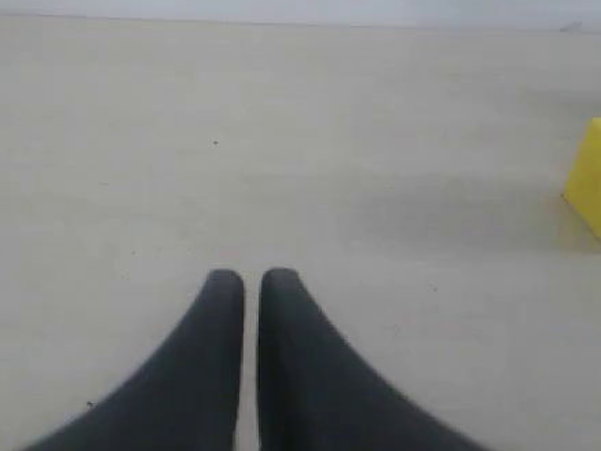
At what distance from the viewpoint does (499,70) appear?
632mm

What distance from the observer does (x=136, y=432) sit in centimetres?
6.6

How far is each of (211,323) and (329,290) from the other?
11.62 inches

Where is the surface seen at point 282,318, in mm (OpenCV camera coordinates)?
(-3, 13, 98)

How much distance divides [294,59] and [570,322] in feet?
1.164

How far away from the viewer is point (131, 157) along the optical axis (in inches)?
18.96

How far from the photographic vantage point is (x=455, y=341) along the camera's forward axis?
36.5 centimetres

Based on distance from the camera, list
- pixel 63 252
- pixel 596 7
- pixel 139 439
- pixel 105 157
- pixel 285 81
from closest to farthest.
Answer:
pixel 139 439, pixel 63 252, pixel 105 157, pixel 285 81, pixel 596 7

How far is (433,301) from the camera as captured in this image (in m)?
0.387

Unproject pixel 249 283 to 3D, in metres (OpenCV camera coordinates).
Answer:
(-0.029, 0.033, 0.387)

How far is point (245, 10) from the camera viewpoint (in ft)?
2.229

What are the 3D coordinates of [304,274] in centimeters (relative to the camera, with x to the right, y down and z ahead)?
(0.2, 2.8, 39.6)

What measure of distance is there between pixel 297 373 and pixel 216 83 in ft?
1.716

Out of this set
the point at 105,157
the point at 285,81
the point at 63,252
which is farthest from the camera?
the point at 285,81

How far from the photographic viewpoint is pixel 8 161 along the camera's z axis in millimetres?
469

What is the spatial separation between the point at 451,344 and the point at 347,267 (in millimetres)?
74

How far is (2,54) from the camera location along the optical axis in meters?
0.604

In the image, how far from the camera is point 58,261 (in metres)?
0.392

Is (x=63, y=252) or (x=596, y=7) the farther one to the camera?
(x=596, y=7)

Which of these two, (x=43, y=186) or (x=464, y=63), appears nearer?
(x=43, y=186)

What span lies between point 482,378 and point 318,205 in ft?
0.510

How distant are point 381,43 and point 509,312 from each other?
366mm

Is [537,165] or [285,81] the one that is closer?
[537,165]
